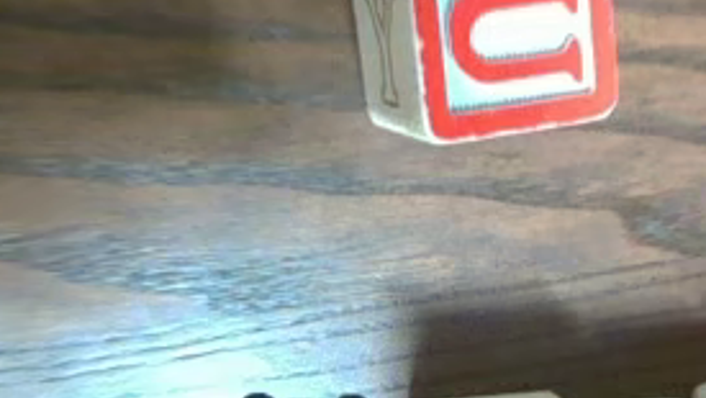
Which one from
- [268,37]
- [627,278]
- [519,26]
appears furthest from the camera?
[627,278]

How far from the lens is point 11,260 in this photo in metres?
0.13

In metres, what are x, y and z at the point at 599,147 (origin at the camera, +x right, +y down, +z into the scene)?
(0.046, -0.010, 0.159)

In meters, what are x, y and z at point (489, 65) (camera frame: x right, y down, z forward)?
(0.019, -0.019, 0.118)

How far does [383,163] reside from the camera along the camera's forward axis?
14.8 cm

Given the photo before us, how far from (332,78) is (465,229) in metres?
0.04

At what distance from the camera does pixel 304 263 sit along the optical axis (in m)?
0.15

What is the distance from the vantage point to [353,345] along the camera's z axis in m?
0.15

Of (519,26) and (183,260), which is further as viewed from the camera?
(183,260)

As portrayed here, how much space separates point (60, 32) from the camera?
129 mm

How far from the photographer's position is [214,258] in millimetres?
143

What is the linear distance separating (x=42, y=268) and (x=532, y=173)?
0.289ft

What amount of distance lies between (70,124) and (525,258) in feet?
0.28

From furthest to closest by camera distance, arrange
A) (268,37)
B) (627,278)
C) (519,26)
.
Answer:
(627,278) > (268,37) > (519,26)

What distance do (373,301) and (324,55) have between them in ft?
0.15

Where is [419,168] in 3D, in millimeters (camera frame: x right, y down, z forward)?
(12, -6, 150)

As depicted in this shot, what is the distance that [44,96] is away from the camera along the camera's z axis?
5.13 inches

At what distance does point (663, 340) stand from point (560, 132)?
4.9 centimetres

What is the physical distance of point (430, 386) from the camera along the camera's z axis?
159 mm

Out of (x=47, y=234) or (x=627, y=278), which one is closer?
(x=47, y=234)

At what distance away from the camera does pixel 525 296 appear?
161mm

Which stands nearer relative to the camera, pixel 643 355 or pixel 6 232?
pixel 6 232
